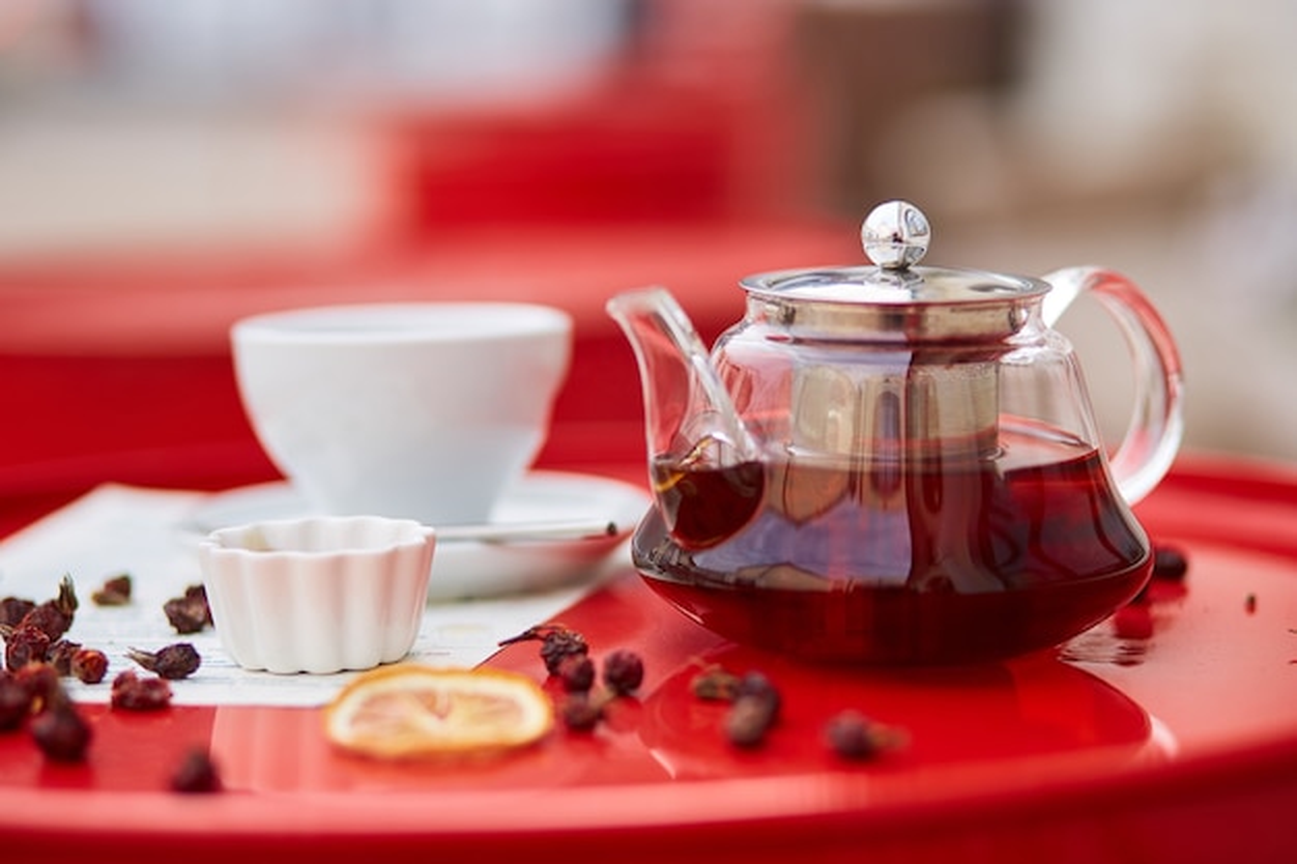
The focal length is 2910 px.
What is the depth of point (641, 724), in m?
0.78
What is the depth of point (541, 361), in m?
0.99
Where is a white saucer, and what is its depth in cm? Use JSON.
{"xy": [481, 558], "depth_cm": 93.0}
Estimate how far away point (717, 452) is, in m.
0.84
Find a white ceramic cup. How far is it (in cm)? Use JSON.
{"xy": [405, 402], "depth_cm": 96.6}
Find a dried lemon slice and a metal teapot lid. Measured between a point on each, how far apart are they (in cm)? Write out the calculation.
Dried lemon slice: pixel (436, 711), depth ≈ 77.1 cm
Metal teapot lid: pixel (898, 289), depth ≈ 82.4 cm
Offset across the image ≈ 17.1 cm
Depth offset = 82.4 − 77.1 = 5.3 cm
Straight-line distance = √(offset across the image² + depth offset²) = √(17.1² + 5.3²) = 17.9 cm
